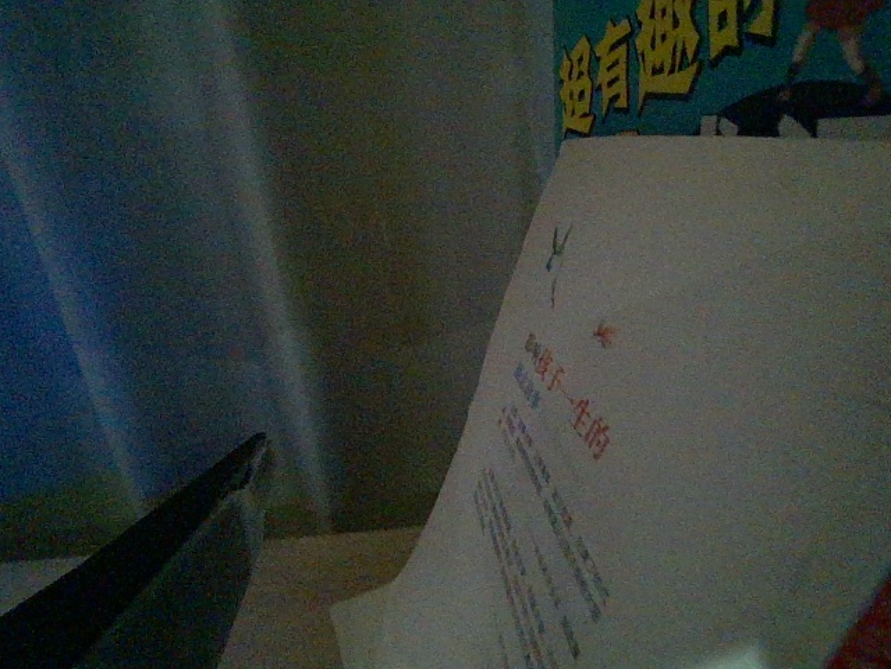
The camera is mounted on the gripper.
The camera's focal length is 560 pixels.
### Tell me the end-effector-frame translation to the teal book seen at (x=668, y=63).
3.9 cm to the right, 6.2 cm up, 5.4 cm forward.

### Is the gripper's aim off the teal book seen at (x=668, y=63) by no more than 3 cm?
No.

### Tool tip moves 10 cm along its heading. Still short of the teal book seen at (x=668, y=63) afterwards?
No.

